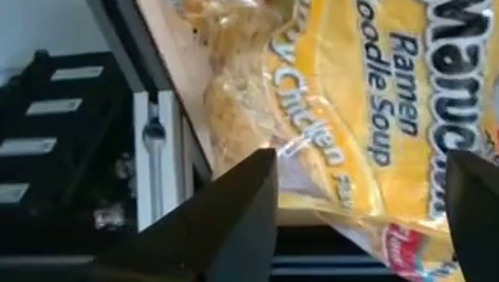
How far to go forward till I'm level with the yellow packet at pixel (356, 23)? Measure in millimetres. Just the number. 26
